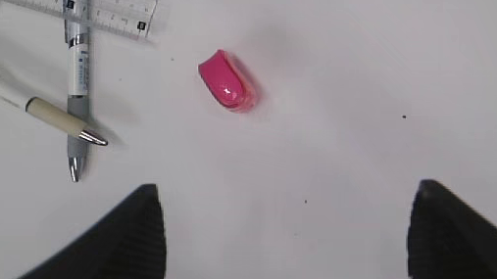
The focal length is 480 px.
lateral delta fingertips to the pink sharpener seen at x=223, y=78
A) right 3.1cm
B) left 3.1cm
B

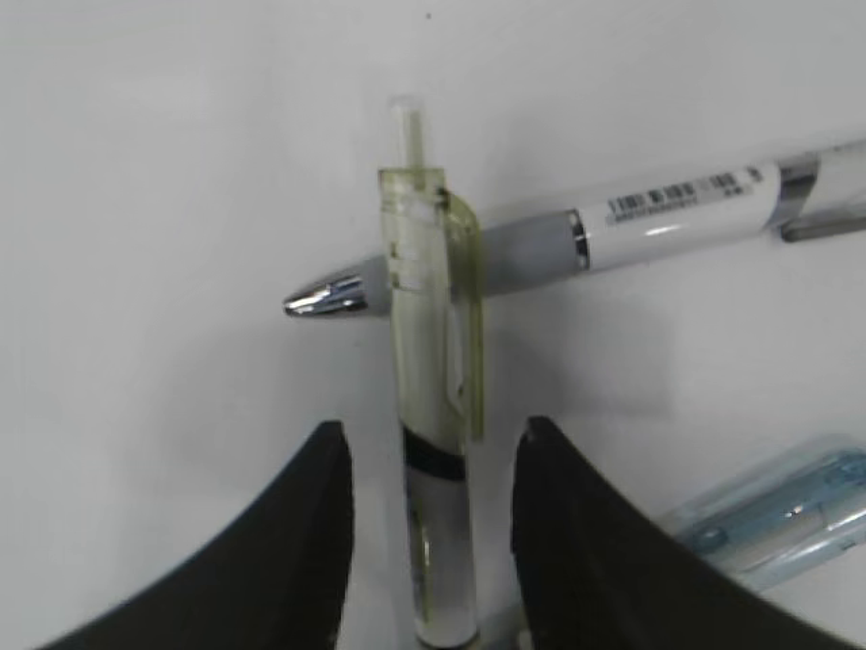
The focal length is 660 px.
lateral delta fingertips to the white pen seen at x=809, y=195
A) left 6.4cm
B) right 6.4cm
B

